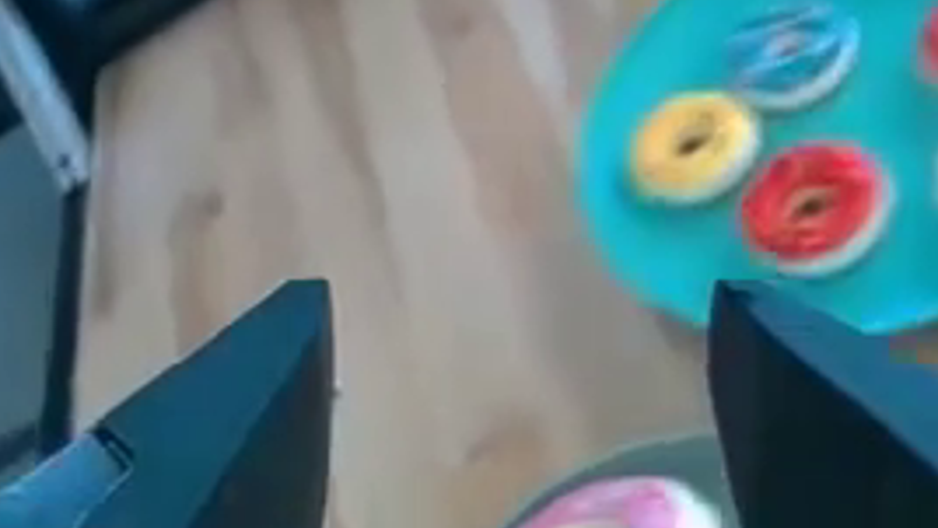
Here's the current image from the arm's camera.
Does the yellow donut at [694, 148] lie within pixel columns 0 to width / 2?
[A] yes
[B] no
B
Suppose a fan blew on the yellow donut from the side that faces away from the centre of the picture. Which way would it get pushed, left or right?
[A] left
[B] right
A
